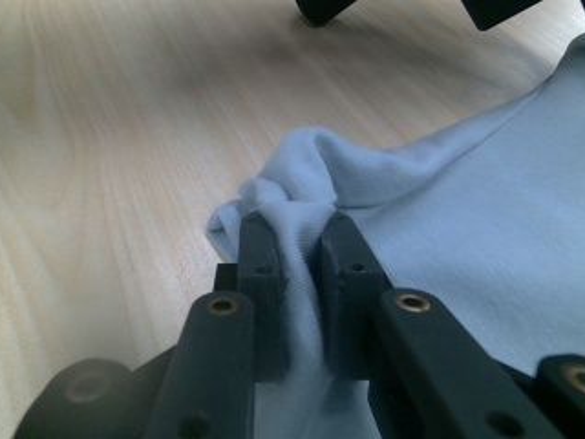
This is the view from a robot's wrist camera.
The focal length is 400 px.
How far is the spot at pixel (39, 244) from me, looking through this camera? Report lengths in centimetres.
I'd estimate 11.0 cm.
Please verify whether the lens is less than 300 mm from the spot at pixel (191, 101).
yes
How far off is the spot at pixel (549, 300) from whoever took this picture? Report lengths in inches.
Close to 3.8 in.
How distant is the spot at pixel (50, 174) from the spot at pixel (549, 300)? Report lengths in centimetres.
That's roughly 14.4 cm.
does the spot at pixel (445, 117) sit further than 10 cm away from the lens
yes
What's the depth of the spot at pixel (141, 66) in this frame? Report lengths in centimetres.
Around 15.6 cm.
